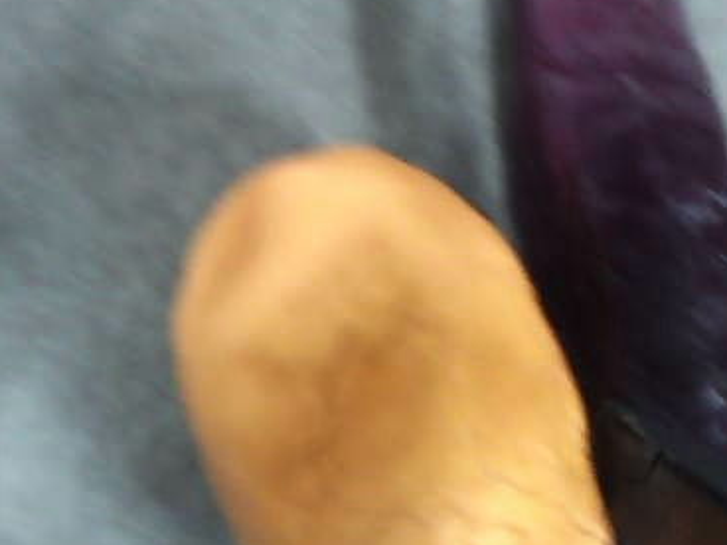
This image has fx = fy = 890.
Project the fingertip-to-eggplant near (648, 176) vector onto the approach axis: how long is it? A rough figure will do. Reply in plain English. About 3 cm along the axis.
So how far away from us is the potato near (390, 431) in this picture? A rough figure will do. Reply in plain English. It's 13 cm away.
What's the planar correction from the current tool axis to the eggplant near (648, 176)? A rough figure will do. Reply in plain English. The move is 6 cm to the right and 3 cm up.
